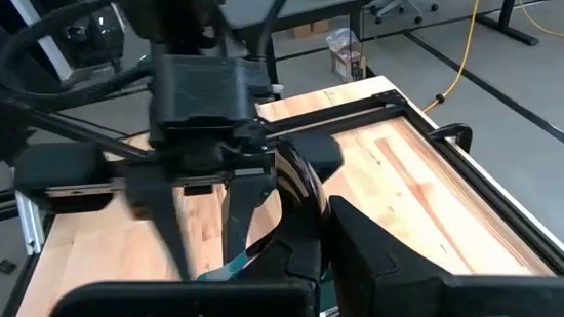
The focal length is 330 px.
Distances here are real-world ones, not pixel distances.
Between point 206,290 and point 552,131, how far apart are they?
239.5cm

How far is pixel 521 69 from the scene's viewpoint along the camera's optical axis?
7.778 feet

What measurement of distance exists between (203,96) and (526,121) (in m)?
2.321

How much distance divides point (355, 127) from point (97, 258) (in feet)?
1.758

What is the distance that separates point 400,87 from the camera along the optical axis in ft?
7.968

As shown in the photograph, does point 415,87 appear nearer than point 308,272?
No

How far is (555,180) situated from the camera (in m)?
1.587

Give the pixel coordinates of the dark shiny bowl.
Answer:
[303,190]

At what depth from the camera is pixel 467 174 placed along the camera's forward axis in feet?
1.823

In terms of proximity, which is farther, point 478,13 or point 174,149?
point 478,13

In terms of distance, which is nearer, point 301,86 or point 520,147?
point 520,147

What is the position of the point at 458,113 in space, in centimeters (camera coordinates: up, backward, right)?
(29.0, -208.4, 113.6)

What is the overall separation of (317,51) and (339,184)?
2.590 meters

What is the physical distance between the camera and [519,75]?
2.317 meters

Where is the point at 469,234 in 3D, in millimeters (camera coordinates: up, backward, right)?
(-112, -482, 277)

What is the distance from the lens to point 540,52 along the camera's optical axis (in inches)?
98.73

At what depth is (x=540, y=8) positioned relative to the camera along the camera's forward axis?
3130mm

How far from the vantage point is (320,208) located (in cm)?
9.4
